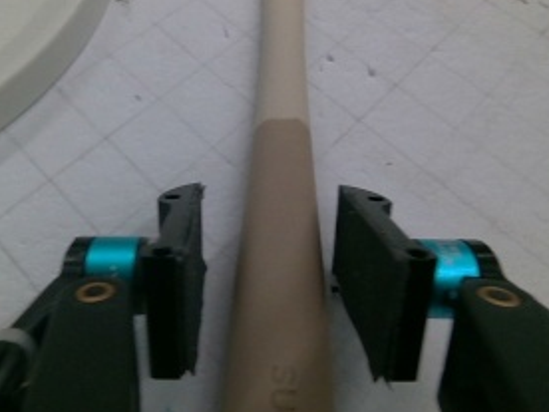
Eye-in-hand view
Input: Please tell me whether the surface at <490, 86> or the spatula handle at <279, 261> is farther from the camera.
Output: surface at <490, 86>
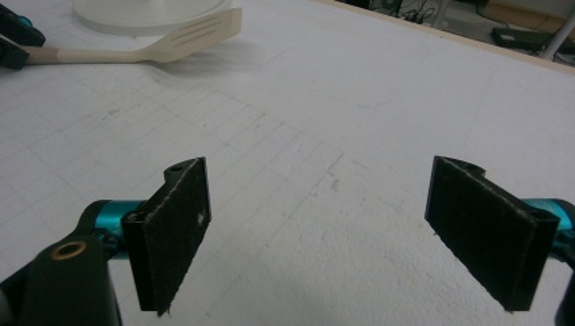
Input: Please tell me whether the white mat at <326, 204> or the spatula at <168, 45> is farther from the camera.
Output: spatula
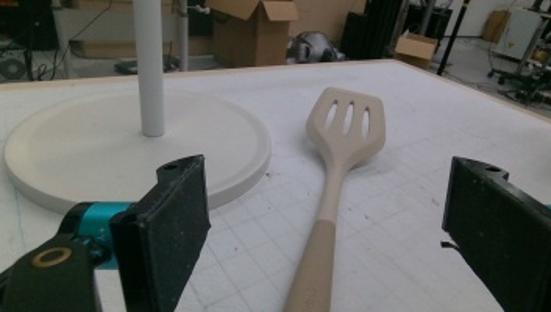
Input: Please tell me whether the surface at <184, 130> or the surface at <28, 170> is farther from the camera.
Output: surface at <184, 130>
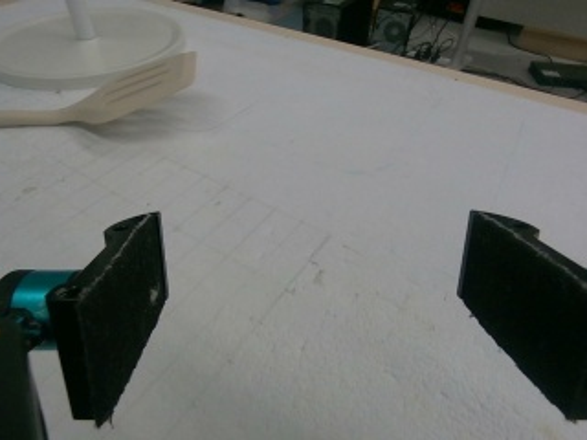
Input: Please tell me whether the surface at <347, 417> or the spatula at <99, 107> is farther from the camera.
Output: spatula at <99, 107>
